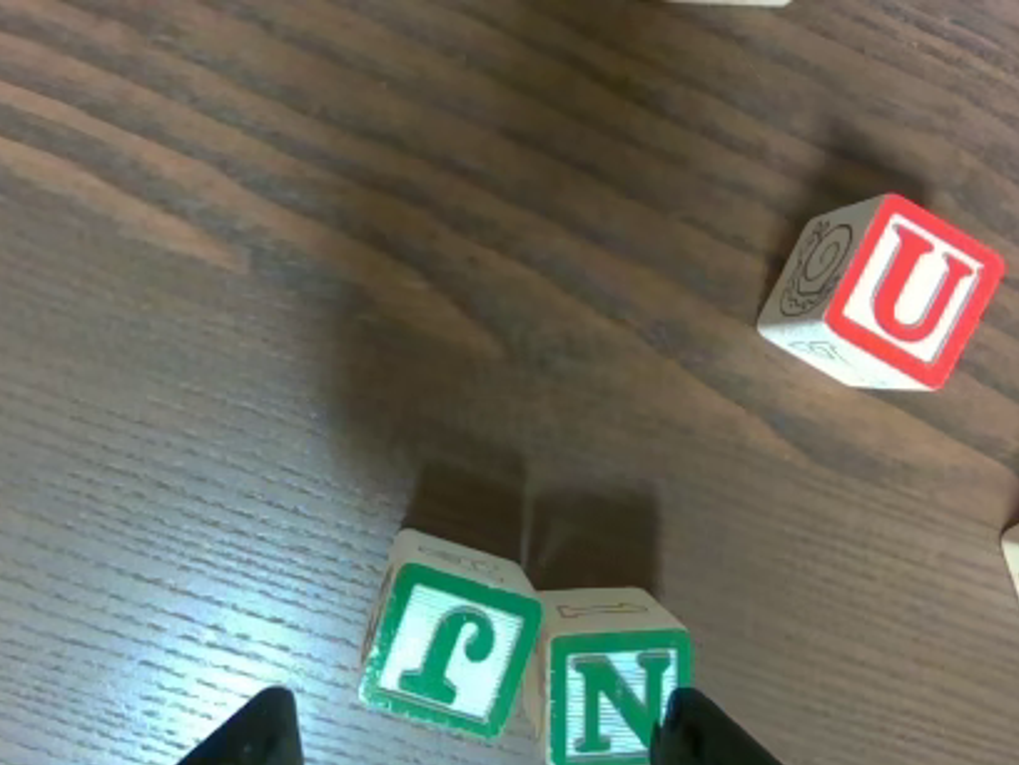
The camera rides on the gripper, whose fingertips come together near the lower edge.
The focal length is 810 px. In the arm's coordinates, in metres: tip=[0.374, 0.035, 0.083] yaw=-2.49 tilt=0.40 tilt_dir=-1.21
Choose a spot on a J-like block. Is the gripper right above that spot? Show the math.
J-like block: at (449, 649)
Where the gripper would land: (426, 601)
Gap right in the picture ~ 0.005 m
Gap up in the picture ~ -0.010 m
Picture right, in the arm's axes = (cos(yaw), sin(yaw)) = (cos(-2.49), sin(-2.49)) = (-0.795, -0.606)
Picture up, in the arm's axes = (-sin(yaw), cos(yaw)) = (0.606, -0.795)
Move = gap right * picture right + gap up * picture up = 0.005 * (-0.795, -0.606) + (-0.010) * (0.606, -0.795) = (-0.010, 0.005) m
New position = tip + move = (0.374, 0.035) + (-0.010, 0.005) = (0.364, 0.040) m
Length of the move = sqrt((-0.010)**2 + 0.005**2) = 0.011 m
Lined up (within 0.02 m)? 0.011 < 0.02, so yes
